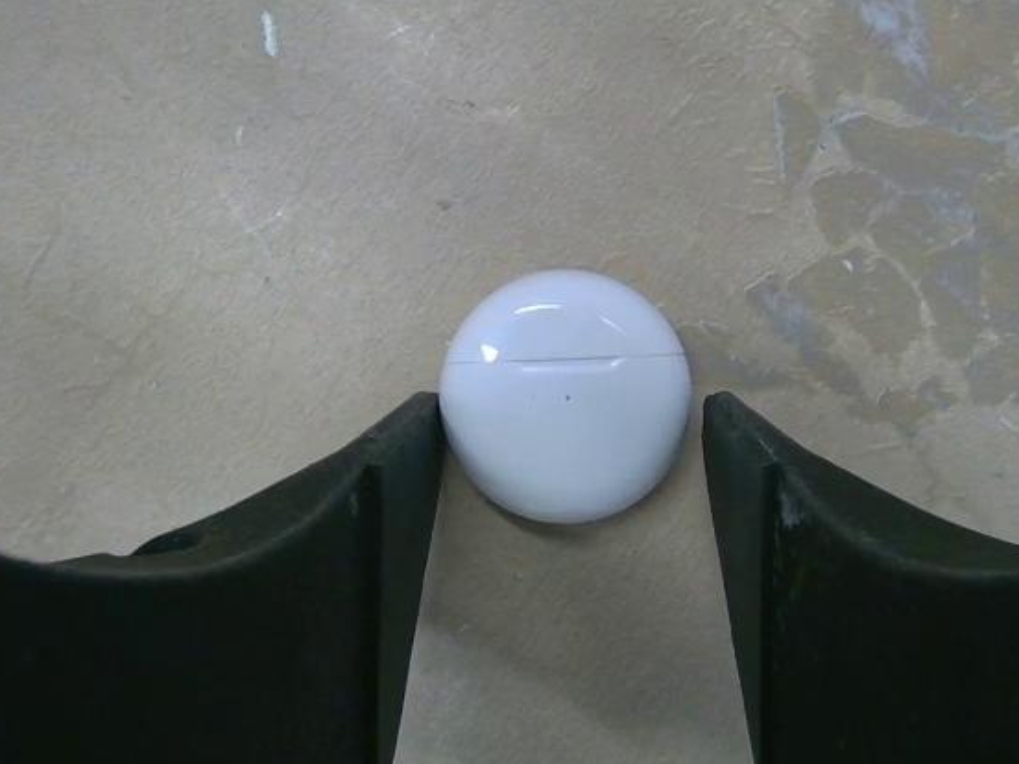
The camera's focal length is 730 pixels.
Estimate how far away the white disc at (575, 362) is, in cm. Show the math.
True size: about 4.9 cm
Opposite edges: (524, 516), (604, 278)
Size in the image = sqrt((604 - 524)^2 + (516 - 278)^2) = 251 px
Distance = focal length * true size / size in the image = 730 * 4.9 / 251 = 14.3 cm
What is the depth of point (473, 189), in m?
0.157
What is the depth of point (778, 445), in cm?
11.1
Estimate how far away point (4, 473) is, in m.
0.149
